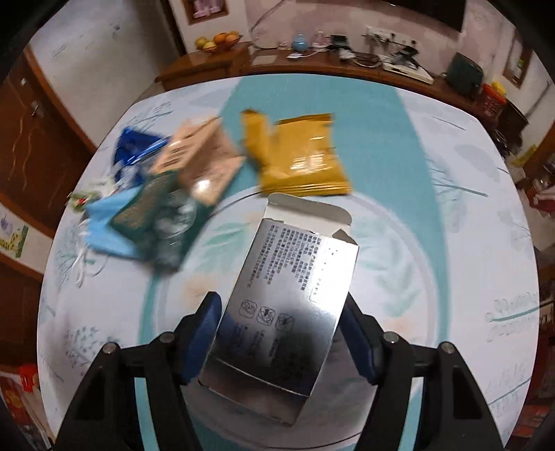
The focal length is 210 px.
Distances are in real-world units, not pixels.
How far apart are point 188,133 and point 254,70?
1161 mm

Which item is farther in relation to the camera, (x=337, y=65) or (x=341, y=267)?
(x=337, y=65)

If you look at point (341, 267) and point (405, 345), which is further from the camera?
point (341, 267)

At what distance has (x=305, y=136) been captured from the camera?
0.161m

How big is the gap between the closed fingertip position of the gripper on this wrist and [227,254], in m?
0.048

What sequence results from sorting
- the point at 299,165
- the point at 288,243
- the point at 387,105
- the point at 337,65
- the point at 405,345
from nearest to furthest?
the point at 405,345 → the point at 288,243 → the point at 299,165 → the point at 387,105 → the point at 337,65

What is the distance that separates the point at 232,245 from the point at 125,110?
2.502 metres

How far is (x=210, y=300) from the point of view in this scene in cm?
10.5

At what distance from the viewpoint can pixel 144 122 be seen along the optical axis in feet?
0.790

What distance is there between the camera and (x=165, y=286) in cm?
14.2

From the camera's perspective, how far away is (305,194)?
0.515 feet

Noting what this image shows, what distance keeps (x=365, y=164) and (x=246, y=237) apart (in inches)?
4.68

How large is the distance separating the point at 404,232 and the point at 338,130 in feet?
0.392

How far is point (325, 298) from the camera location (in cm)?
10.2

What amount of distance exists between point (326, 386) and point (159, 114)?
37.4cm

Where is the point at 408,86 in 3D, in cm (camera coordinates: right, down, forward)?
(73.2, -85.8, 78.9)

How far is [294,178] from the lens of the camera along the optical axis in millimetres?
154

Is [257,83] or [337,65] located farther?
[337,65]

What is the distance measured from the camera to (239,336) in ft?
0.324

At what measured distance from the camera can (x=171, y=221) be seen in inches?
4.65

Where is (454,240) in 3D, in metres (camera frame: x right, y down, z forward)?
(0.148, 0.002, 0.133)

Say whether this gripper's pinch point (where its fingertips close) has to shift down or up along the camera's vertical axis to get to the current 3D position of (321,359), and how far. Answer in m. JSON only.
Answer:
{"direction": "down", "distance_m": 0.022}

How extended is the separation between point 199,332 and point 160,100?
1.231 ft

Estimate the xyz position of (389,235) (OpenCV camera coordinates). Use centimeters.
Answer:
(8.1, -0.3, 14.1)

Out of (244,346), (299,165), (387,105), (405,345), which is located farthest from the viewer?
(387,105)

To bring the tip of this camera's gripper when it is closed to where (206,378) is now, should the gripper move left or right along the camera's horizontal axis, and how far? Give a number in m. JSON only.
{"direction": "left", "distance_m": 0.038}

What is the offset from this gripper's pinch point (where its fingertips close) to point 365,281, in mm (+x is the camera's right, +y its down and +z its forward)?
(56, -9, 1)
